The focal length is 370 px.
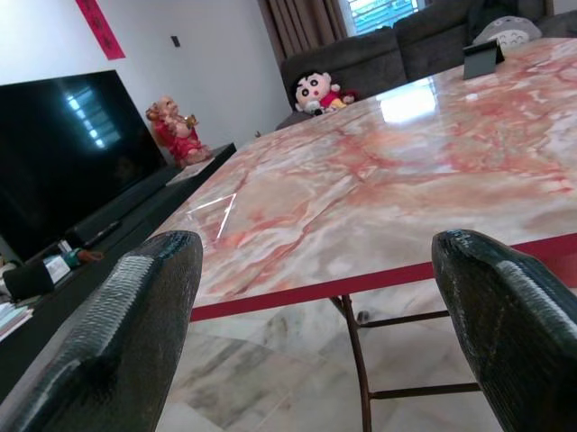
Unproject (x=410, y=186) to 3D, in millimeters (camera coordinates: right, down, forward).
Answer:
(145, -34, 438)

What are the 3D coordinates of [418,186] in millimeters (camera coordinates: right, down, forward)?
(152, -33, 430)

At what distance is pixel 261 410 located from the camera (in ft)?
3.642

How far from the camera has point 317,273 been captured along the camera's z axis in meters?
0.348

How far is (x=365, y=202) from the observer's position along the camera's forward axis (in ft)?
1.458

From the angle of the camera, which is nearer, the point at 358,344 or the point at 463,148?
the point at 463,148

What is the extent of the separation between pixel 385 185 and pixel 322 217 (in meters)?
0.091

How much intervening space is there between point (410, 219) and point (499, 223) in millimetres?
83

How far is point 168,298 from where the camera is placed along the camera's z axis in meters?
0.076

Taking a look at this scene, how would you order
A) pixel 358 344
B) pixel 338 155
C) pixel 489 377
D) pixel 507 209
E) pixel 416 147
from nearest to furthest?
pixel 489 377 → pixel 507 209 → pixel 416 147 → pixel 338 155 → pixel 358 344

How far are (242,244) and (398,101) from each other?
2.000 feet

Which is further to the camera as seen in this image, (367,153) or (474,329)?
(367,153)

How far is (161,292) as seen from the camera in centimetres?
7.2

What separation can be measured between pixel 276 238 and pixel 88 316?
39.0cm

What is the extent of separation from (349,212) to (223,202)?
1.017 ft

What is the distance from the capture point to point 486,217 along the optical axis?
1.065 feet

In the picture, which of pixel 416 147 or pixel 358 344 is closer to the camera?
pixel 416 147

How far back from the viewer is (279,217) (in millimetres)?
508

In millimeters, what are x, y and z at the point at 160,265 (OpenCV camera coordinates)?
(-26, 10, 73)

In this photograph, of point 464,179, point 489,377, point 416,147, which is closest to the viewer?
point 489,377

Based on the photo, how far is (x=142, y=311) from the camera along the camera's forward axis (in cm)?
6.3

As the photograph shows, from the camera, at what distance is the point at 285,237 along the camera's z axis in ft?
1.458

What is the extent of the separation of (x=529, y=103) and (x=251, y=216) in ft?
1.469
